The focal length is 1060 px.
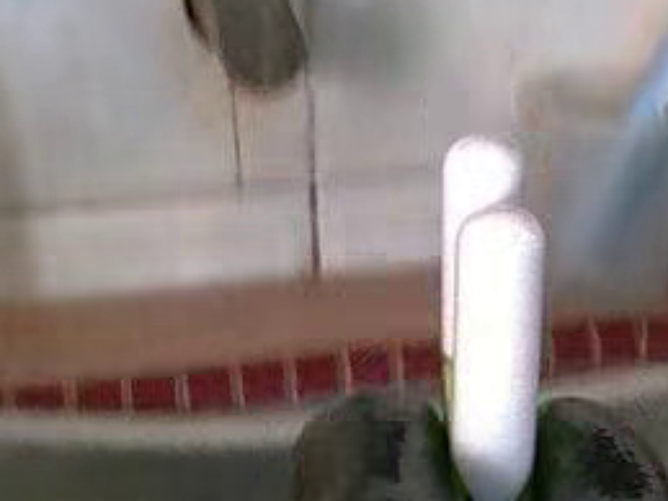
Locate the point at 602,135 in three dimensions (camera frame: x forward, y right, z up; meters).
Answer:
(0.363, 0.094, 0.040)

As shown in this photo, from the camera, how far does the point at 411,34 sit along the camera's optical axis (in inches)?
15.60

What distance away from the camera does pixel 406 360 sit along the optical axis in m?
0.370

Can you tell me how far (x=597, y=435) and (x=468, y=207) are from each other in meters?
0.023

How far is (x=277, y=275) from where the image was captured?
42.5cm

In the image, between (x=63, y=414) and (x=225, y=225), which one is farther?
(x=225, y=225)

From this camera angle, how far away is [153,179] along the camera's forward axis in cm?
40.1

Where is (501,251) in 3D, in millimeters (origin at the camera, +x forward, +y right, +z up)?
(82, 13, 0)

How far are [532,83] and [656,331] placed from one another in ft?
0.342

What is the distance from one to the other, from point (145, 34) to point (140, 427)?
5.41 inches

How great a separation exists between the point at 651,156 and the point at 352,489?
308 millimetres

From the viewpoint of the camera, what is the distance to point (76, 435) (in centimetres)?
33.7

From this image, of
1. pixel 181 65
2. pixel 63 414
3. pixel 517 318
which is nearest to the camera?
pixel 517 318

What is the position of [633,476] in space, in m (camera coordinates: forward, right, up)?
(0.080, 0.024, -0.018)

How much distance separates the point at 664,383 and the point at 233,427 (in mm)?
150

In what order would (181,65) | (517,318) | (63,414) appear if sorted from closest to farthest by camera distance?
(517,318) < (63,414) < (181,65)

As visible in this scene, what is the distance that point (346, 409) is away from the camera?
0.308ft

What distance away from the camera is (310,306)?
0.406m

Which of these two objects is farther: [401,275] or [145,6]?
[401,275]

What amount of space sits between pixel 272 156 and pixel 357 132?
0.111 ft

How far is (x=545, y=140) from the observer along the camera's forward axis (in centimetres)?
37.5

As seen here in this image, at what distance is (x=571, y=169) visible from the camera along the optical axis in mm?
371
